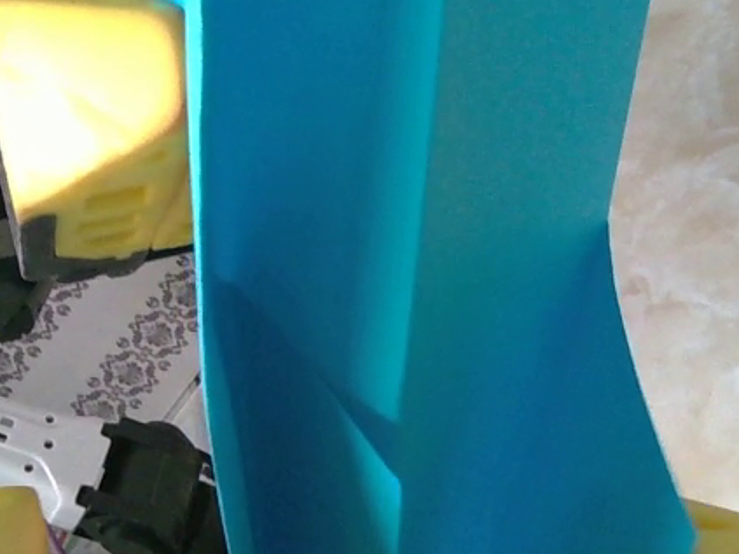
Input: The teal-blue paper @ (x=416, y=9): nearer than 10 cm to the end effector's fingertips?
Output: yes
